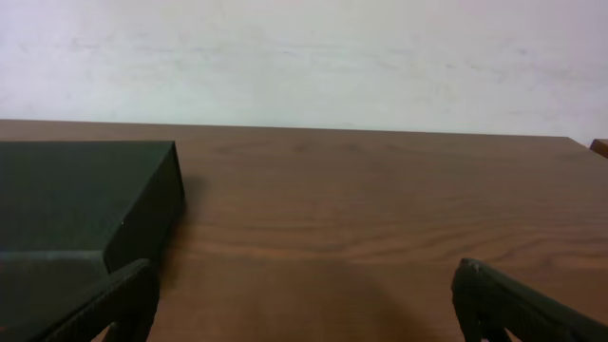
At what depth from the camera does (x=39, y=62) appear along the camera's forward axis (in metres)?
0.57

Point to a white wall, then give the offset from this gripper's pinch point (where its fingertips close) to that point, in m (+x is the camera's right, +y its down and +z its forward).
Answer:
(313, 57), offset (0.023, -0.238, 0.462)

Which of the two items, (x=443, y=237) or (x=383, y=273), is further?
(x=443, y=237)

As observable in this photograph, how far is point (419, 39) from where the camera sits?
54.0 cm

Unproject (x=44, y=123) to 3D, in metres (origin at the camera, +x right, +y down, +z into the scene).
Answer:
(-0.503, -0.091, 0.597)

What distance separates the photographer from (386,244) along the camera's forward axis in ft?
1.12

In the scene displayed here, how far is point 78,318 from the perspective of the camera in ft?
0.21

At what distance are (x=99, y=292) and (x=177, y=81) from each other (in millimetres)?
576

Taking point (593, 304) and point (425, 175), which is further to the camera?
point (425, 175)

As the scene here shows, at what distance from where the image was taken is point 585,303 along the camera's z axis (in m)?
0.28

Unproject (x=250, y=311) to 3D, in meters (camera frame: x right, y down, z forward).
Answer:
(-0.044, 0.123, 0.268)

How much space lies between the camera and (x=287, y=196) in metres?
0.42

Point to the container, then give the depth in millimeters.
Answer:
(81, 194), 273 millimeters

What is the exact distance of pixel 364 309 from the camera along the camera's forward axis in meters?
0.27

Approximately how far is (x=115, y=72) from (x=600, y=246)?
0.78m

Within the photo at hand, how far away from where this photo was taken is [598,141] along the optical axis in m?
0.61

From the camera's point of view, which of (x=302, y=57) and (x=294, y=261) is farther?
(x=302, y=57)

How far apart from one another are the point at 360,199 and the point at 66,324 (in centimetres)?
37.4

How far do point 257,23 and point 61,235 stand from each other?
43.9cm
